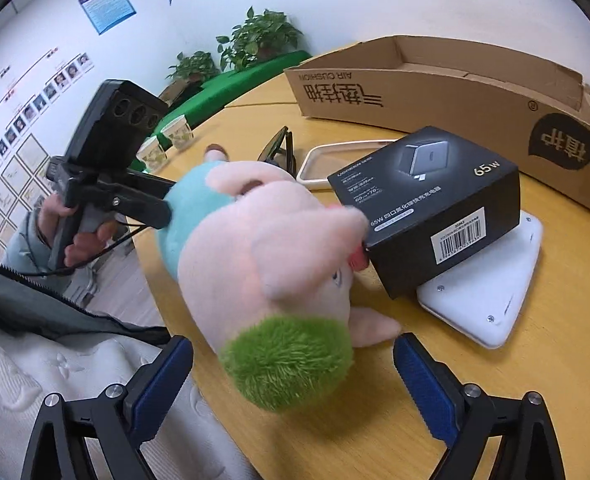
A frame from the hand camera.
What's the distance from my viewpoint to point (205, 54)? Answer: The depth is 172.1 cm.
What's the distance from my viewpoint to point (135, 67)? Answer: The depth is 163.2 cm.
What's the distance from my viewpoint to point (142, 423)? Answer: The depth is 5.7 cm.
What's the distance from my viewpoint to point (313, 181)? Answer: The depth is 24.9 cm.
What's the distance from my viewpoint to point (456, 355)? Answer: The depth is 11.2 cm.
